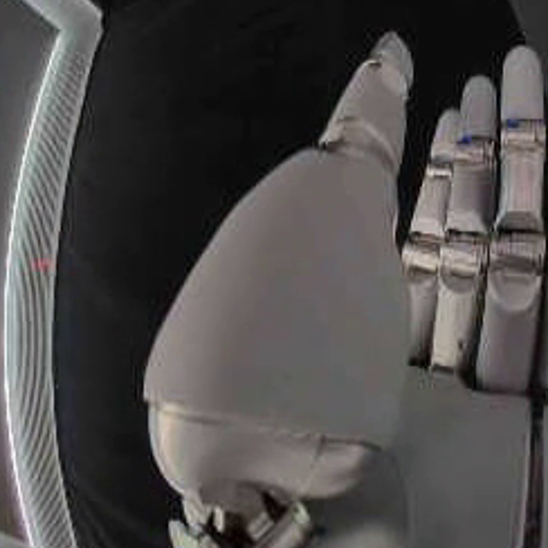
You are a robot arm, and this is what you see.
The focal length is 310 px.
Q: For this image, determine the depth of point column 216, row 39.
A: 0.964 meters or so.
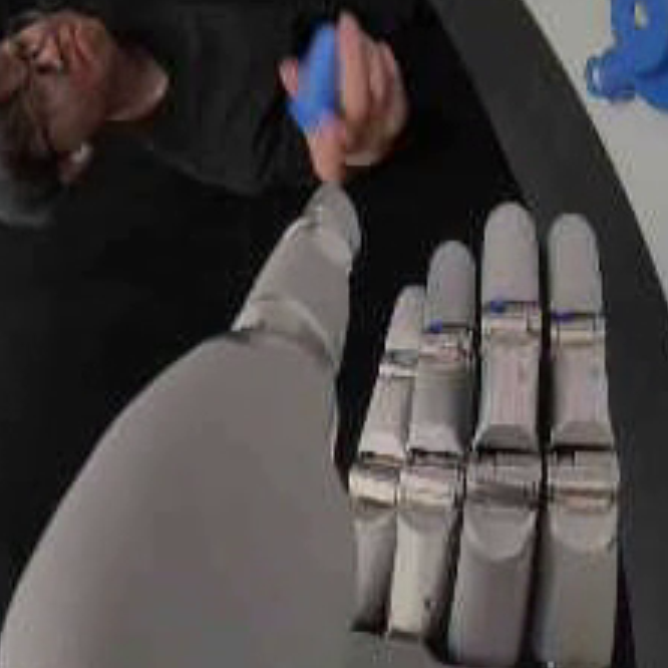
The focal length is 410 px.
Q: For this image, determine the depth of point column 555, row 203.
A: 0.283 meters or so.
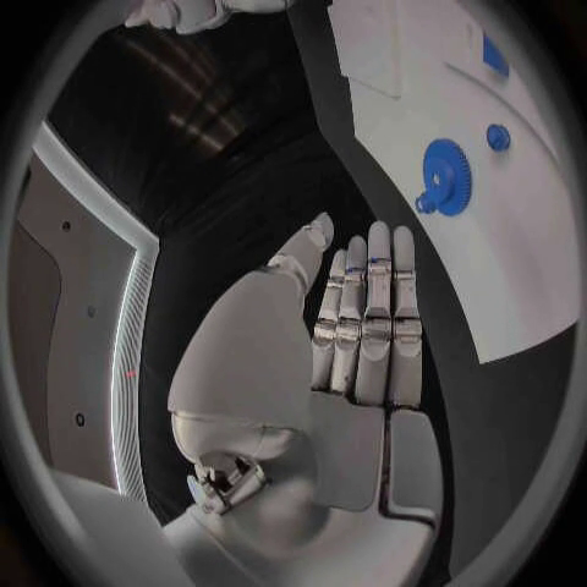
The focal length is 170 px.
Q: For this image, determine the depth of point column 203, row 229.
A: 1.160 meters or so.
